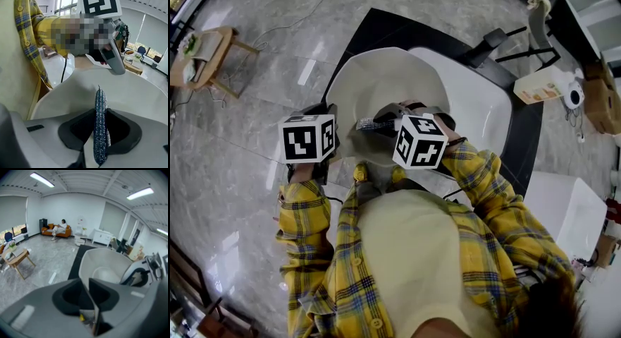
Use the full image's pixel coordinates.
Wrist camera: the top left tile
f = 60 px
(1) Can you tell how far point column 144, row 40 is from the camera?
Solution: That's 1.47 meters.
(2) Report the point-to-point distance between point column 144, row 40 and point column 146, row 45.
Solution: Somewhere around 0.30 meters.
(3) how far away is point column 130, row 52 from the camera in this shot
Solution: 2.01 meters.
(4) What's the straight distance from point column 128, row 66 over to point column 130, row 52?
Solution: Straight line: 1.98 meters.
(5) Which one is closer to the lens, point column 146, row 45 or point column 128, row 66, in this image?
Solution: I'd say point column 128, row 66.
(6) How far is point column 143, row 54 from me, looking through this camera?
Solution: Close to 1.77 meters.
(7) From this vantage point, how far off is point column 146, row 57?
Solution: The depth is 1.76 meters.
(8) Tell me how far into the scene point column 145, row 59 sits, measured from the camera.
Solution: 1.83 meters, roughly.
